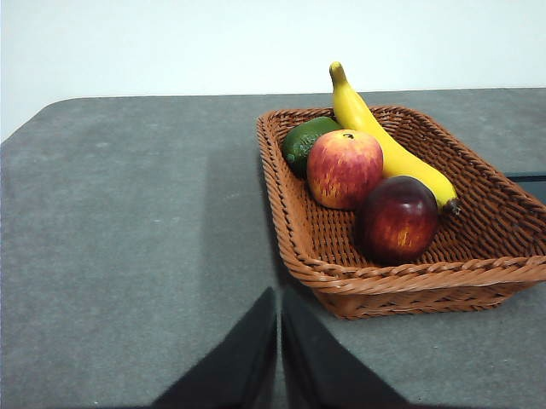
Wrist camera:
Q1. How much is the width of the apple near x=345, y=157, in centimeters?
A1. 6.6 cm

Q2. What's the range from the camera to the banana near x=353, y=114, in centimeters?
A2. 41.4 cm

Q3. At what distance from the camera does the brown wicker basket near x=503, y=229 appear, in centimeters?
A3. 29.8 cm

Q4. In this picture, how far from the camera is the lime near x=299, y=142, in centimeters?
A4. 39.9 cm

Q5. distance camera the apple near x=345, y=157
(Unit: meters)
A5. 0.332 m

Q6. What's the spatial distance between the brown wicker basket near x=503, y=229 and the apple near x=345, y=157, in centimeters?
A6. 13.4 cm

